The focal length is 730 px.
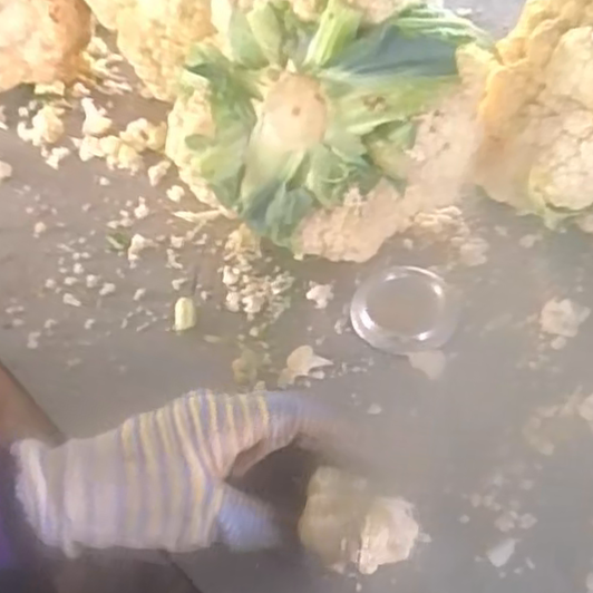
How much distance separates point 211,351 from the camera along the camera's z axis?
436mm

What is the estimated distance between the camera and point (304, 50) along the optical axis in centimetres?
40.6

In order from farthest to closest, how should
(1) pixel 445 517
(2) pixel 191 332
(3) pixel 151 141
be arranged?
(3) pixel 151 141 → (2) pixel 191 332 → (1) pixel 445 517

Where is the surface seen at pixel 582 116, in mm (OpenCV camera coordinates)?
(147, -90, 380)

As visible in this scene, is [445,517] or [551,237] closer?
[445,517]

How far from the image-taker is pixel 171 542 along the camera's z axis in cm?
30.2

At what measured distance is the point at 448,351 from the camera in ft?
1.373

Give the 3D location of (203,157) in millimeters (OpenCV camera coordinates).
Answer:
(-48, -71, 423)

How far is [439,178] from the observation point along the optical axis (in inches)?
16.30

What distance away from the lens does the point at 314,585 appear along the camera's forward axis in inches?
13.32

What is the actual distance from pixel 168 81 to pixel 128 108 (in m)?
0.059

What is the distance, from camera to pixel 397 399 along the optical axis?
1.325 ft

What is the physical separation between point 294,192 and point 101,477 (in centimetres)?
18.7

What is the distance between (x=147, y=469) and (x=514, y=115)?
27.0cm

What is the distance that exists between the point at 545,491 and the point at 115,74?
44.5cm

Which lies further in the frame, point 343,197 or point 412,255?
point 412,255

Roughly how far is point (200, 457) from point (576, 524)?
0.189 m

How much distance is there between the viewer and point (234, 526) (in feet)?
0.994

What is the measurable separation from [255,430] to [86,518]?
0.262 feet

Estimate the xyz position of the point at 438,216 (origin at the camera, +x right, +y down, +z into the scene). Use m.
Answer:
(0.093, -0.049, 0.478)

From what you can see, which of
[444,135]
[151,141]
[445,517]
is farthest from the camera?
[151,141]

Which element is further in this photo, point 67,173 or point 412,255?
point 67,173

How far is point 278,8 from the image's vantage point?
0.406 meters
